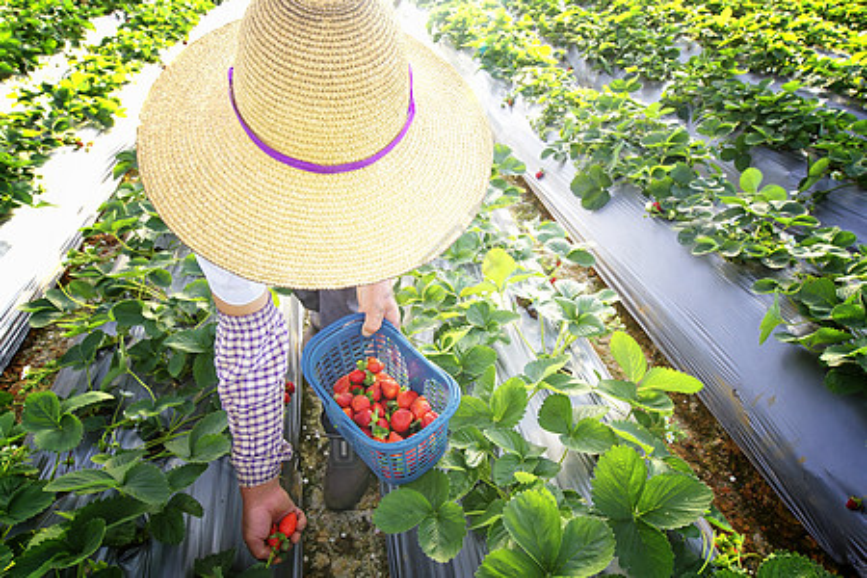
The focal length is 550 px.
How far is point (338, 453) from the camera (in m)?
1.059
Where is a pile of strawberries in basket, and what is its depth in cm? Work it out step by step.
Position in the image: (382, 403)
Opposite edges: (340, 378), (424, 426)
Apparent size = √((424 - 340)² + (426 - 378)²) = 97 px
Actual size ≈ 16.7 cm
Distance = focal length × actual size / apparent size = 550 × 16.7 / 97 = 94.7 cm
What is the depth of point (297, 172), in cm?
61.8
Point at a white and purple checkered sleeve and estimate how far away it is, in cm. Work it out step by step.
Position in the image: (255, 390)
Opposite edges: (251, 315), (259, 484)
Apparent size = √((259 - 251)² + (484 - 315)²) = 169 px
Actual size ≈ 24.6 cm
Distance = focal length × actual size / apparent size = 550 × 24.6 / 169 = 80.1 cm
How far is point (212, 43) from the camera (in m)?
0.774
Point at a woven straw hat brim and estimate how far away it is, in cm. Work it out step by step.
Position in the image: (297, 201)
Opposite edges: (139, 162), (482, 193)
Apparent size = √((482 - 139)² + (193 - 162)²) = 344 px
Actual size ≈ 40.4 cm
Distance = focal length × actual size / apparent size = 550 × 40.4 / 344 = 64.6 cm
